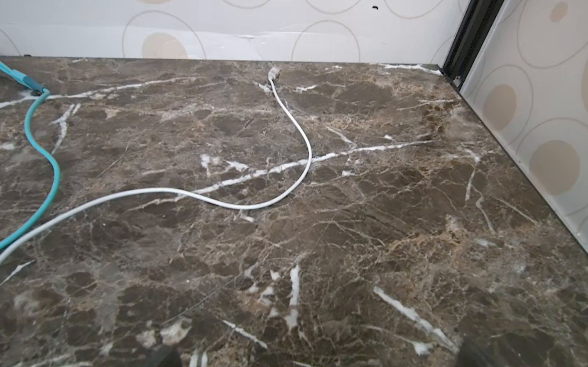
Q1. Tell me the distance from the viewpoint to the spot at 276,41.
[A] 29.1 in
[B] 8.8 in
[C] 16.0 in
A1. [C] 16.0 in

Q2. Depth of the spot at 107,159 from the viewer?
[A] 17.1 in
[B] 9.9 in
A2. [B] 9.9 in

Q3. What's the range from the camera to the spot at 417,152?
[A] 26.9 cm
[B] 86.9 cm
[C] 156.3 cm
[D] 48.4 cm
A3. [A] 26.9 cm

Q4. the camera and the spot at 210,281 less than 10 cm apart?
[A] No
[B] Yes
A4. [A] No

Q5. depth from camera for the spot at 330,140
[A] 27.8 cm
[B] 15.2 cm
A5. [A] 27.8 cm

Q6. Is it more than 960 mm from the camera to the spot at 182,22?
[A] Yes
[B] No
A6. [B] No

